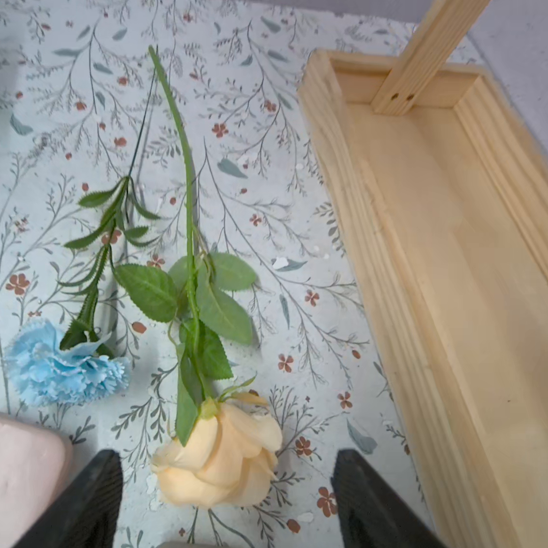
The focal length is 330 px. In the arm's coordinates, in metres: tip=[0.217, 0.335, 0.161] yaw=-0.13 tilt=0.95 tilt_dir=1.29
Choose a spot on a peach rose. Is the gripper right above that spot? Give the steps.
Peach rose: at (220, 468)
Where the gripper would land: (194, 465)
Gap right in the picture ≈ 0.013 m
Gap up in the picture ≈ -0.001 m
Picture right, in the arm's axes = (cos(yaw), sin(yaw)) = (cos(-0.13), sin(-0.13)) = (0.992, -0.130)
Picture up, in the arm's axes = (-sin(yaw), cos(yaw)) = (0.130, 0.992)
Move = gap right * picture right + gap up * picture up = 0.013 * (0.992, -0.130) + (-0.001) * (0.130, 0.992) = (0.013, -0.003) m
Target = tip + move = (0.217, 0.335) + (0.013, -0.003) = (0.230, 0.332) m
Distance to move = sqrt(0.013^2 + (-0.003)^2) = 0.013 m
Lined up (within 0.02 m)? 0.013 < 0.02, so yes
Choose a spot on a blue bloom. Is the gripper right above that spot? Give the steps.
Blue bloom: at (62, 369)
Where the gripper would land: (194, 465)
Gap right in the picture ≈ -0.077 m
Gap up in the picture ≈ 0.044 m
Picture right, in the arm's axes = (cos(yaw), sin(yaw)) = (cos(-0.13), sin(-0.13)) = (0.992, -0.130)
Picture up, in the arm's axes = (-sin(yaw), cos(yaw)) = (0.130, 0.992)
Move = gap right * picture right + gap up * picture up = -0.077 * (0.992, -0.130) + 0.044 * (0.130, 0.992) = (-0.071, 0.054) m
Target = tip + move = (0.217, 0.335) + (-0.071, 0.054) = (0.146, 0.389) m
Distance to move = sqrt((-0.071)^2 + 0.054^2) = 0.089 m
Lined up (within 0.02 m)? 0.089 >= 0.02, so no
